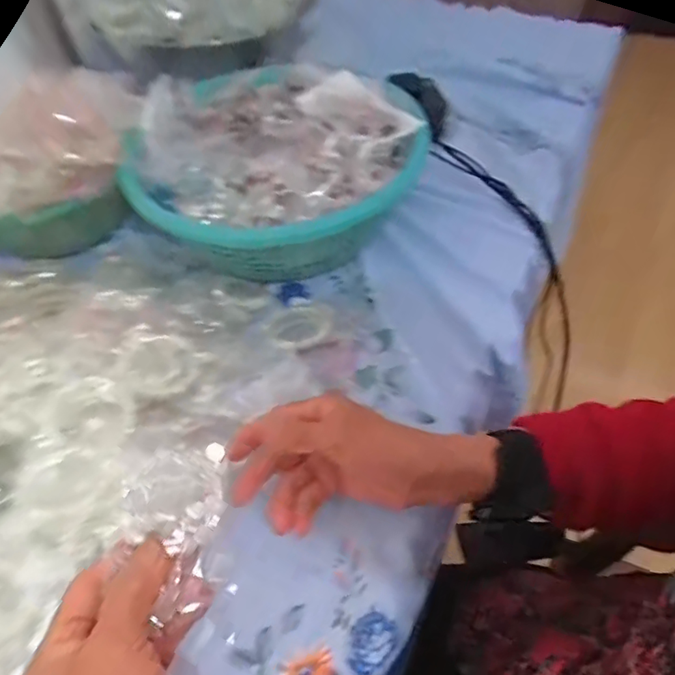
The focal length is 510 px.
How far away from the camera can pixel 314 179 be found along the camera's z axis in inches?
18.22

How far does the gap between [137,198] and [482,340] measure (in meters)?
0.34

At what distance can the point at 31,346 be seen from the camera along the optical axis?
425 millimetres

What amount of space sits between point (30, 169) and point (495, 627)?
57.8 cm

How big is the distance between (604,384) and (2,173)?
687 millimetres

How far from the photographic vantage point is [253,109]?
0.51 m

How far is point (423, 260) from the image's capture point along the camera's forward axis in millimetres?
523

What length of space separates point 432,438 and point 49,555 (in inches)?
10.56

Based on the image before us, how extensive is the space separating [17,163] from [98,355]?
7.64 inches

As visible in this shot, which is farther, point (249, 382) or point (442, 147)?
point (442, 147)

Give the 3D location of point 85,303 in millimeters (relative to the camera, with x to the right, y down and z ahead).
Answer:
(-224, -30, 452)

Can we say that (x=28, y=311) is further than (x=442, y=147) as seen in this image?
No

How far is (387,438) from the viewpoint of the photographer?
0.33 metres

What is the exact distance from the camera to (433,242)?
551mm

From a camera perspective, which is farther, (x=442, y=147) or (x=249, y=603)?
(x=442, y=147)

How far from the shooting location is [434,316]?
0.46m

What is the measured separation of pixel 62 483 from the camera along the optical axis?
1.156 ft

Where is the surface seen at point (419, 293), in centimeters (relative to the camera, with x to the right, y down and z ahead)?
(7.8, -4.2, 48.2)

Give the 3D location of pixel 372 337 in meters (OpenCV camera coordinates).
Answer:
(0.032, 0.000, 0.470)

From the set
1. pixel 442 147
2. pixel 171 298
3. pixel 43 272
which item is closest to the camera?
pixel 171 298

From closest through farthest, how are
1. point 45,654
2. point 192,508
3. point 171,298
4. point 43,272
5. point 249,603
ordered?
point 45,654
point 192,508
point 249,603
point 171,298
point 43,272

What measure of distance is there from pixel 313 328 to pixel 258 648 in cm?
25.6

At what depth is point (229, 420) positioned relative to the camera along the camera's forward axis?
1.326ft
